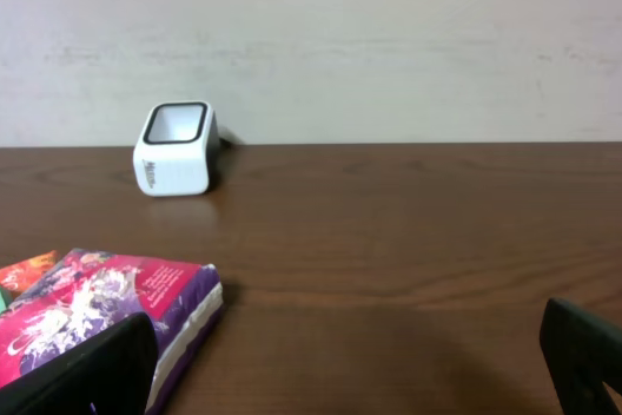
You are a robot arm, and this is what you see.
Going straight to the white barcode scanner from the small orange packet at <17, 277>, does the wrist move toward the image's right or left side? right
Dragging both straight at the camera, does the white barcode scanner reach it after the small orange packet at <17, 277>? yes
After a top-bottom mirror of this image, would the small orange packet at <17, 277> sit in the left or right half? left
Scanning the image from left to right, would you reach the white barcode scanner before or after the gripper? before
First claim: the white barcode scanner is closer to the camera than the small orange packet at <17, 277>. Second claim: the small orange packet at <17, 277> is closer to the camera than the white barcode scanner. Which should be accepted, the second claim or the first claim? the second claim
